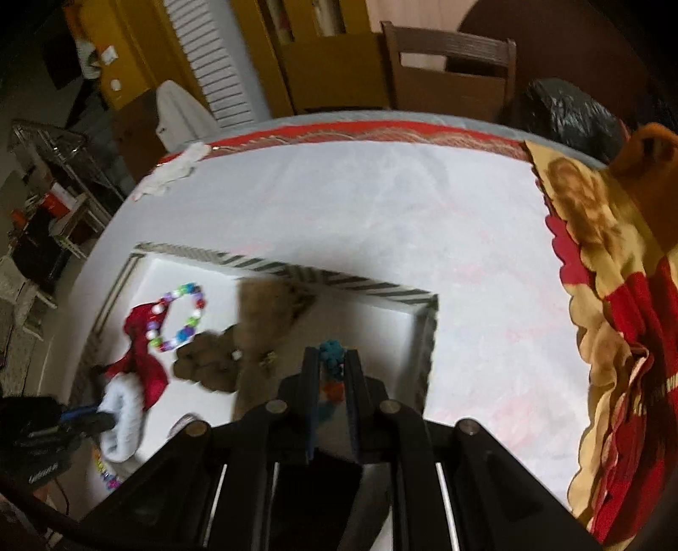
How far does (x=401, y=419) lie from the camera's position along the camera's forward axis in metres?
0.069

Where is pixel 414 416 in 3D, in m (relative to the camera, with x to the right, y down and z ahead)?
(0.027, 0.039, 0.070)

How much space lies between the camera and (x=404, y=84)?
1.726ft

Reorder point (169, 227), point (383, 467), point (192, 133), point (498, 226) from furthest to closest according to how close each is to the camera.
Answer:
point (192, 133), point (169, 227), point (498, 226), point (383, 467)

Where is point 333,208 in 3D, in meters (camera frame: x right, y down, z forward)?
(0.006, -0.085, 0.261)

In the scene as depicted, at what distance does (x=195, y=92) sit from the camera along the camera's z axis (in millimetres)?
722

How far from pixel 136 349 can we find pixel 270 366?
14.9 centimetres

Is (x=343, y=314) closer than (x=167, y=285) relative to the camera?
Yes

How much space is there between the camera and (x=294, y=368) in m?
0.184

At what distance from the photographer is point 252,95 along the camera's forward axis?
80.9cm

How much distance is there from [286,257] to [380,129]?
0.258m

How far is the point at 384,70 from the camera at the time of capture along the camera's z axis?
1.805 ft

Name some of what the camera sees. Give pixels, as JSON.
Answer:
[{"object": "multicoloured bracelet", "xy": [331, 354]}]

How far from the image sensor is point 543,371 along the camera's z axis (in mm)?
143

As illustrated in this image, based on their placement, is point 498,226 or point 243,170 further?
point 243,170

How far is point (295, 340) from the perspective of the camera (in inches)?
7.67

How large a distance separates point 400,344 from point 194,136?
1011 mm

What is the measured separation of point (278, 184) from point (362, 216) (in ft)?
0.409
